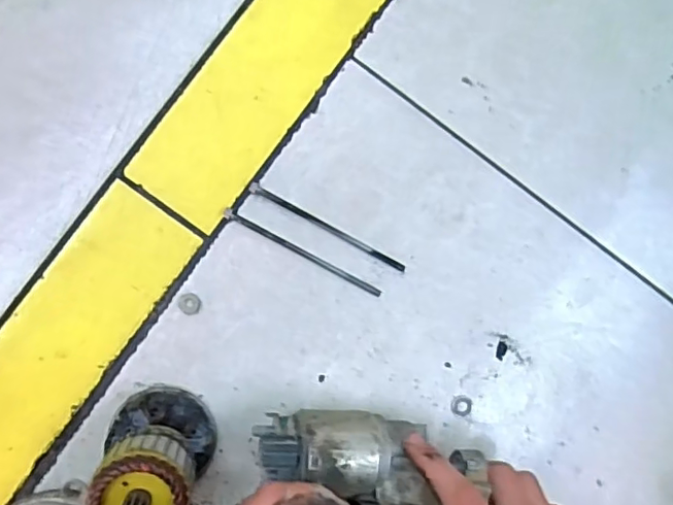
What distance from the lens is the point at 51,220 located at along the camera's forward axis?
399 millimetres

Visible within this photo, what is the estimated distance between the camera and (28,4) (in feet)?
1.310

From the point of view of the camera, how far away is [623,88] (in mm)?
432

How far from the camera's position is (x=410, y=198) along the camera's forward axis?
417 millimetres

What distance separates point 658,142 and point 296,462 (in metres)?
0.341

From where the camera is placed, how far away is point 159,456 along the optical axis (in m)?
0.313

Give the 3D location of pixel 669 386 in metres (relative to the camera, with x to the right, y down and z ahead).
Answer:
(0.243, 0.098, 0.430)

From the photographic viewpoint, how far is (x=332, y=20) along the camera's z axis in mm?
414

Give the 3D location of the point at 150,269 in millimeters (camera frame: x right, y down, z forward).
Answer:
(-126, 12, 401)

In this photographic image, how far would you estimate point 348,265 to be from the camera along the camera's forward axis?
16.21 inches

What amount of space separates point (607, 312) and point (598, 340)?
0.021 m

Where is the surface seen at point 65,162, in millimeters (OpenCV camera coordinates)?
(-181, -60, 396)

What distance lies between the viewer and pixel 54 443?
1.295 ft

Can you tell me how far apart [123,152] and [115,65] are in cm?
5.9

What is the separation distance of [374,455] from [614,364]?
0.196 meters

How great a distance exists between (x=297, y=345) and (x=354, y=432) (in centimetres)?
7.4

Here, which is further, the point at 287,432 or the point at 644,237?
the point at 644,237

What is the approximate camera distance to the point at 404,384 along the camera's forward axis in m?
0.416

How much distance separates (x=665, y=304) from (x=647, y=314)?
1.5 centimetres

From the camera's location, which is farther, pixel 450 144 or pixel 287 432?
pixel 450 144
